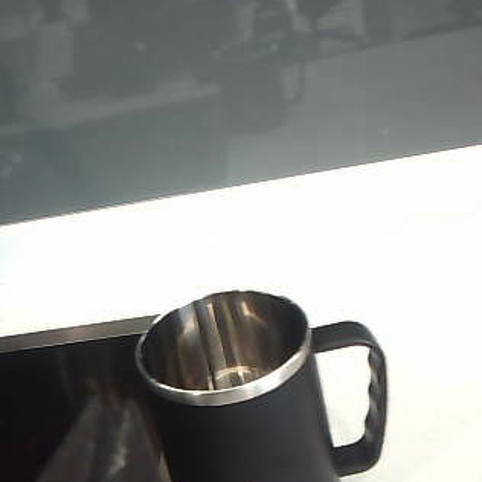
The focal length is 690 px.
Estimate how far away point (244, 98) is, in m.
0.632
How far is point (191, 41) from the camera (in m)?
0.619
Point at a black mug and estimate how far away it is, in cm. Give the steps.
Location: (226, 362)
Edges: (151, 410), (385, 410)
Apparent size = 385 − 151 = 234 px
Actual size ≈ 11.7 cm
Depth = focal length × actual size ÷ apparent size = 690 × 11.7 ÷ 234 = 34.5 cm
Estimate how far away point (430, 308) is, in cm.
49.8
